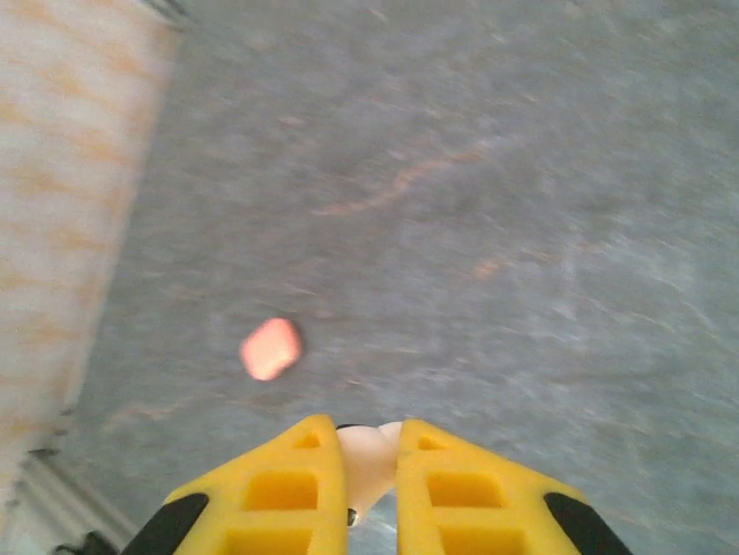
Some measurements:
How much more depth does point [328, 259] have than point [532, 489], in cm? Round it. 37 centimeters
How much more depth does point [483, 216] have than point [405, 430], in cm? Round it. 27 centimeters
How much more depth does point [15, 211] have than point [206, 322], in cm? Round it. 10 centimeters
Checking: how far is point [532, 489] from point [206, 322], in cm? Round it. 50 centimeters
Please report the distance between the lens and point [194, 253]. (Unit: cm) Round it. 54 centimeters
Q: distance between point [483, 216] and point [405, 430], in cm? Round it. 30 centimeters
